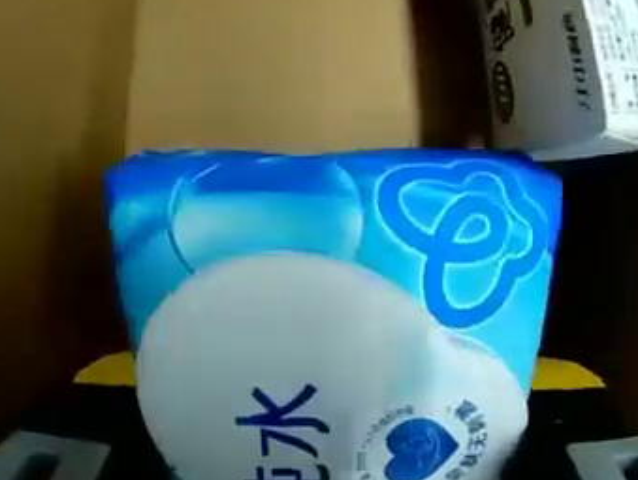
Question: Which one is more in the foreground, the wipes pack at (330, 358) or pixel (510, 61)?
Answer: The wipes pack at (330, 358).

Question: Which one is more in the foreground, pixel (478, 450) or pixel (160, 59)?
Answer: Pixel (478, 450).

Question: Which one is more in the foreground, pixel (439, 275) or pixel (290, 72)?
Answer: Pixel (439, 275).

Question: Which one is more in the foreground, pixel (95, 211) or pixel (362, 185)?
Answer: Pixel (362, 185).

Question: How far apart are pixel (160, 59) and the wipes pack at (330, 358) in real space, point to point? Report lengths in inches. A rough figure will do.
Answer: 4 inches.

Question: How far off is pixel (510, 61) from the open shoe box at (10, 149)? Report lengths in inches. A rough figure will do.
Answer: 5 inches.

